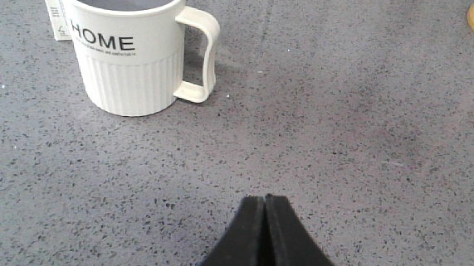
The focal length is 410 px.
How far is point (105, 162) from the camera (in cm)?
28.7
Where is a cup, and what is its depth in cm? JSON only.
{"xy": [128, 15], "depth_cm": 25.0}
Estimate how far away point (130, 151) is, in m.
0.296
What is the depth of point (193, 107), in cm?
33.5
